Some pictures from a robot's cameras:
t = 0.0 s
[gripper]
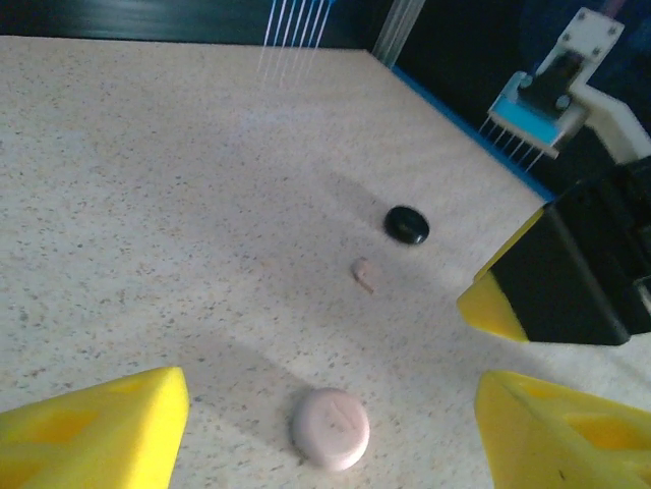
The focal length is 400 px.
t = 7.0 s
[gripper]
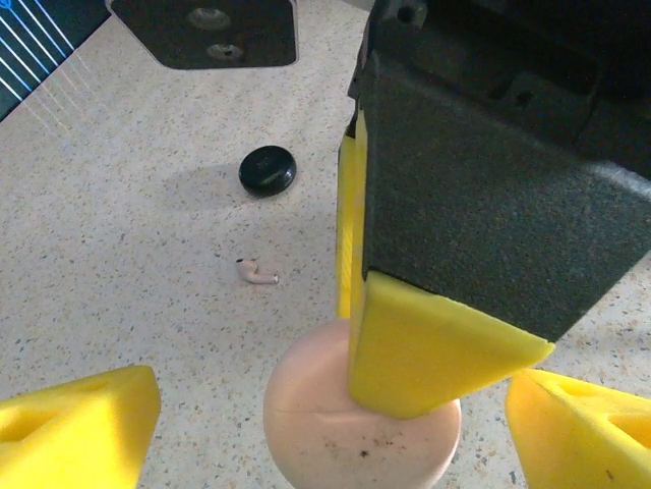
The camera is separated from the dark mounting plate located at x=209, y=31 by 4 inches.
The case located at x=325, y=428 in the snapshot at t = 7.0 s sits 4 inches from the camera.
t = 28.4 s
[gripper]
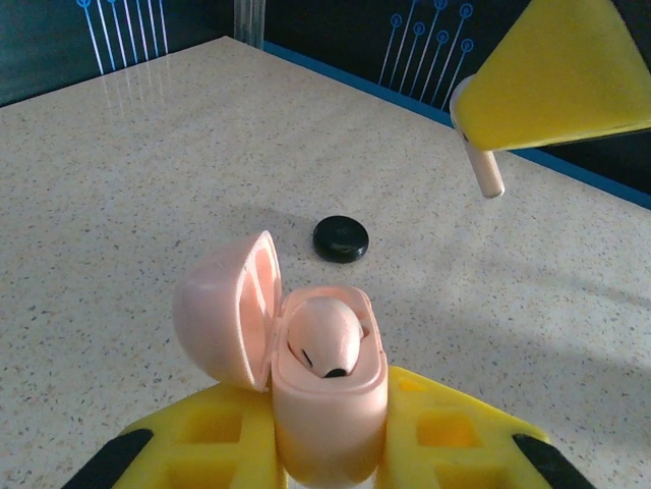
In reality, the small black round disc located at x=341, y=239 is 2 inches wide.
